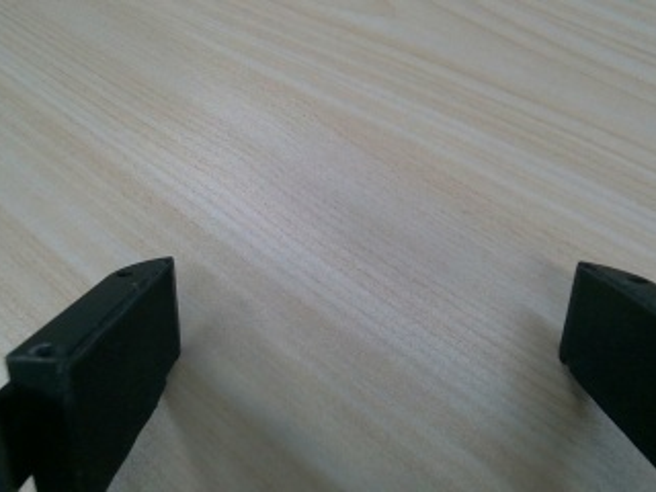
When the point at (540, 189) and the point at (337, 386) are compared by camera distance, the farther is the point at (540, 189).
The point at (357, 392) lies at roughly 99 millimeters from the camera.
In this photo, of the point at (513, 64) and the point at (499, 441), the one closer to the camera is the point at (499, 441).
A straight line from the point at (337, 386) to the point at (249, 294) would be 31 millimeters long.
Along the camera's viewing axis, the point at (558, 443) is 94 millimeters out.
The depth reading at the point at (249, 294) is 109 millimeters.
